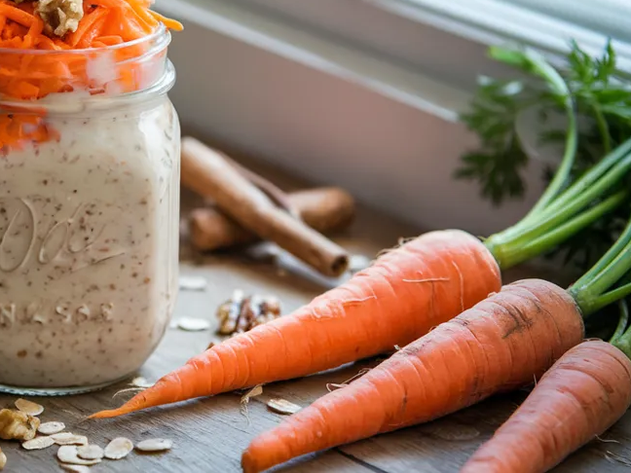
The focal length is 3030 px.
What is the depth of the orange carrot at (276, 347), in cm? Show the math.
Opposite edges: (103, 417), (456, 229)
Physical span ~ 13.2 cm
Span in pixels = sqrt((456 - 103)**2 + (417 - 229)**2) = 400 px
Depth = focal length * physical span / span in pixels = 3030 * 13.2 / 400 = 100.0 cm
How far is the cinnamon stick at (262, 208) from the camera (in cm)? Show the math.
Opposite edges: (181, 155), (346, 271)
Physical span ~ 7.3 cm
Span in pixels = sqrt((346 - 181)**2 + (271 - 155)**2) = 202 px
Depth = focal length * physical span / span in pixels = 3030 * 7.3 / 202 = 109.5 cm
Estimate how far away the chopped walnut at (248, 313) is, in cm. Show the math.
Opposite edges: (216, 331), (281, 302)
Physical span ~ 2.4 cm
Span in pixels = sqrt((281 - 216)**2 + (331 - 302)**2) = 71 px
Depth = focal length * physical span / span in pixels = 3030 * 2.4 / 71 = 102.4 cm
